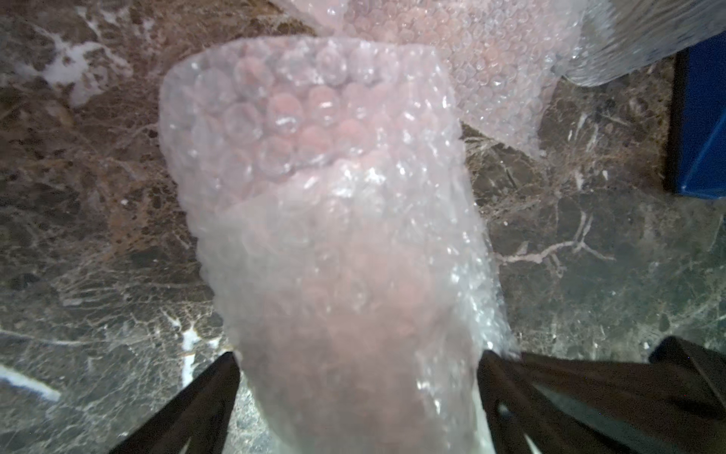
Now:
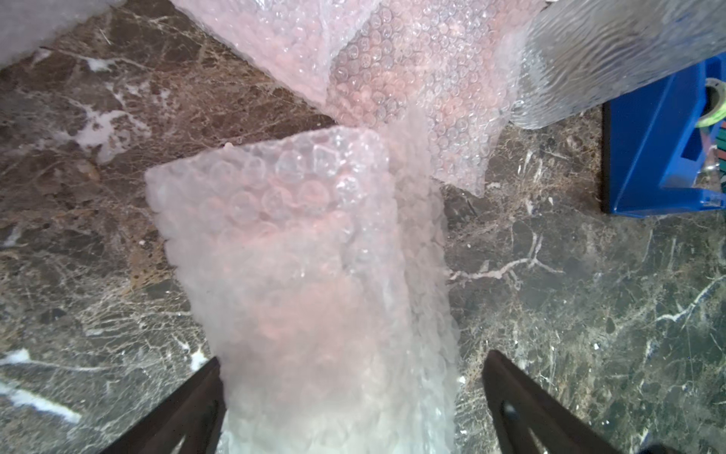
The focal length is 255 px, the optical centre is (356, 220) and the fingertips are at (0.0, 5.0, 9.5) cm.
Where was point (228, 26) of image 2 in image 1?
out of view
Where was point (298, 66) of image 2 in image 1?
out of view
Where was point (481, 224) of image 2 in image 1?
[521, 199]
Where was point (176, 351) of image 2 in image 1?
[165, 327]
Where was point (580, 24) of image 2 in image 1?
out of view
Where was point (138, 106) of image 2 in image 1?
[116, 38]
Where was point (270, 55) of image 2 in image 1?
out of view
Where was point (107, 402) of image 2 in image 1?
[89, 380]
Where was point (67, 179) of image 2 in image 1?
[34, 124]
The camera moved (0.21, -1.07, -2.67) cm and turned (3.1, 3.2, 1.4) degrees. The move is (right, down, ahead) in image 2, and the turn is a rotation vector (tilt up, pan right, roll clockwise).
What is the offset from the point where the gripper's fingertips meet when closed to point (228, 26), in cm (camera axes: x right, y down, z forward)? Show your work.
Match in image 1: out of view, so can't triangulate
Estimated depth ~ 14.9 cm
Right of the camera ~ -7.5 cm
Down from the camera ~ -10.7 cm
Offset = (right, down, depth) - fingertips = (-7.5, -10.7, 14.9) - (0.0, 5.0, 9.5) = (-7.5, -15.7, 5.4) cm
Is that point where the fingertips would close? no
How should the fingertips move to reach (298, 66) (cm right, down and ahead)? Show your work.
Match in image 1: out of view, so can't triangulate
Estimated depth ~ 16.1 cm
Right of the camera ~ -3.7 cm
Down from the camera ~ -9.1 cm
Offset = (right, down, depth) - fingertips = (-3.7, -9.1, 16.1) - (0.0, 5.0, 9.5) = (-3.7, -14.1, 6.6) cm
Is that point where the fingertips would close? no
